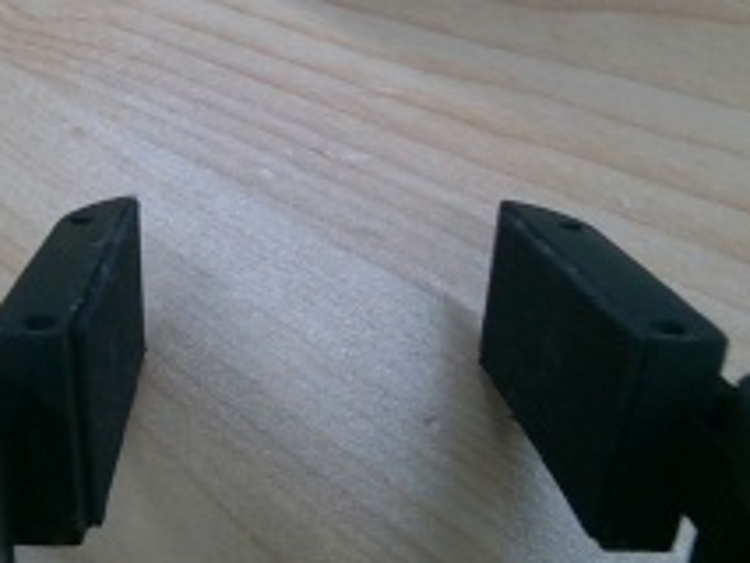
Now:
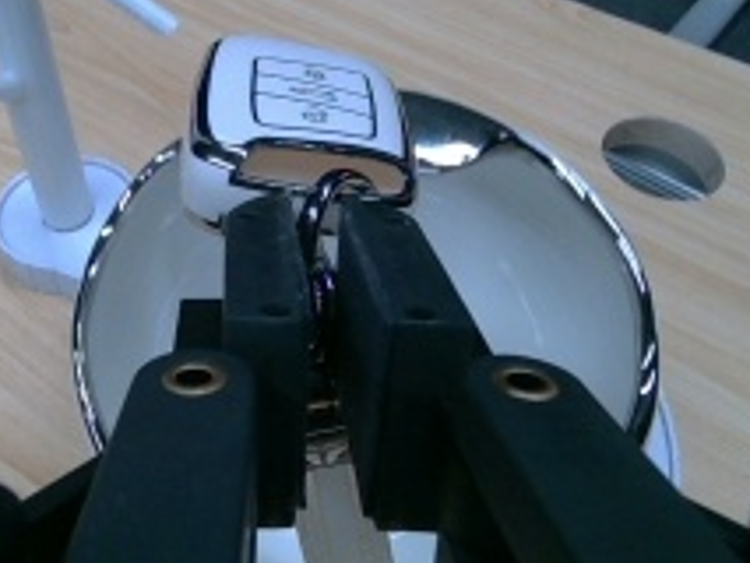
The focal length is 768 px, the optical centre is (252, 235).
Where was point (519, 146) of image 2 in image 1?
out of view
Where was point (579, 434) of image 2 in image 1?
on the gripper
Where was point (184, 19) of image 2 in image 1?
out of view
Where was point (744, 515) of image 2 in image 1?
out of view
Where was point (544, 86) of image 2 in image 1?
out of view
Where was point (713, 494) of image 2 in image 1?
out of view
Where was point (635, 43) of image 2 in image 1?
out of view
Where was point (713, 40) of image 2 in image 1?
out of view
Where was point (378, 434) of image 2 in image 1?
on the gripper
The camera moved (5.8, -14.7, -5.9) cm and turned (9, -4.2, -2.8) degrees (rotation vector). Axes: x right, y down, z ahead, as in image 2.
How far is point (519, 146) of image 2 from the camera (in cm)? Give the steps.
In image 1: out of view, so can't triangulate
Estimated depth ≈ 17.4 cm
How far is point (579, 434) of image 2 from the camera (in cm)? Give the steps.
In image 1: it moves with the camera, so can't triangulate
Estimated depth ≈ 6.5 cm
